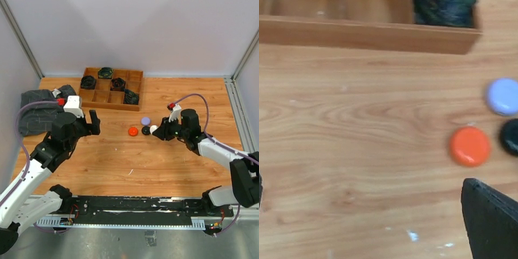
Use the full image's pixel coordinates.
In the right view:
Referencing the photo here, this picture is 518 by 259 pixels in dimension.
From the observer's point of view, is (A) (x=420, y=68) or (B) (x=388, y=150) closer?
(B) (x=388, y=150)

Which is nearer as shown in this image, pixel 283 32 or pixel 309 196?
pixel 309 196

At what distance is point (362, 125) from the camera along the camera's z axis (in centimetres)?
41.4

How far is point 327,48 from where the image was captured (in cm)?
44.2

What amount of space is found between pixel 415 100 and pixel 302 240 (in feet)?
0.702

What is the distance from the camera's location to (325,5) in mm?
460

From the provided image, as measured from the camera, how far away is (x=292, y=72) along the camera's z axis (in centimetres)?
42.0

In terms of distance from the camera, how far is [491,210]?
0.116 metres

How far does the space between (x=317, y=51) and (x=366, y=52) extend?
0.063 metres

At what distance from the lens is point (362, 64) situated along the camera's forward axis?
1.457ft

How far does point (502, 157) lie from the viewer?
1.440 feet

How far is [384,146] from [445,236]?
12.2cm

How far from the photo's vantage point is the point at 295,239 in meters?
0.353

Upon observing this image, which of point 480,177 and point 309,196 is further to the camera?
point 480,177

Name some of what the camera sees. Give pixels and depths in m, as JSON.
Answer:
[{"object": "tray", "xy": [338, 32], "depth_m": 0.415}]

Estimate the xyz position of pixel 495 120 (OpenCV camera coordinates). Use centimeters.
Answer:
(13.5, -1.1, 45.6)

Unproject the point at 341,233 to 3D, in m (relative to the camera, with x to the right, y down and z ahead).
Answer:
(-0.051, 0.111, 0.365)

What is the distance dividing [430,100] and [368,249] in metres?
0.196
